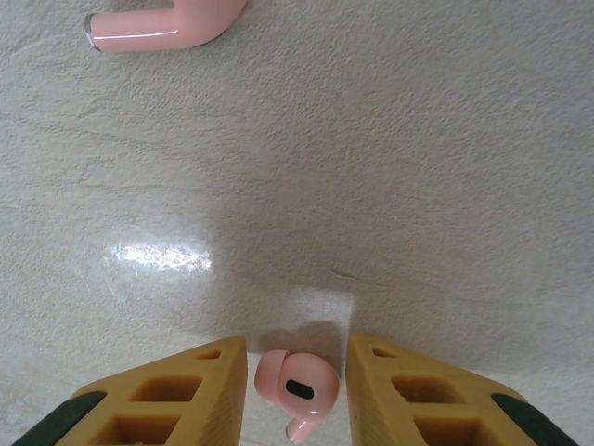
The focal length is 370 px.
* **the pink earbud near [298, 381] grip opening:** 0.017 metres
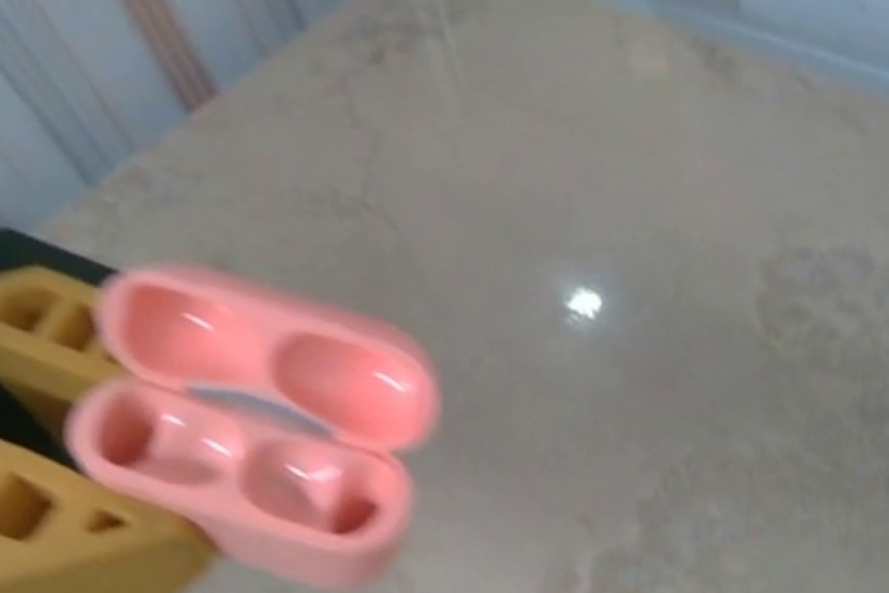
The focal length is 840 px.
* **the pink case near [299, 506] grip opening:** 0.055 metres
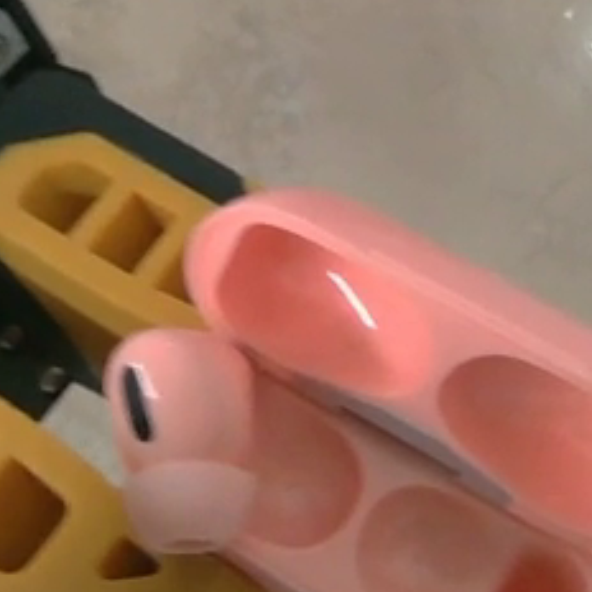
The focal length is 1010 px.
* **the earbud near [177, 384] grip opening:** 0.014 metres
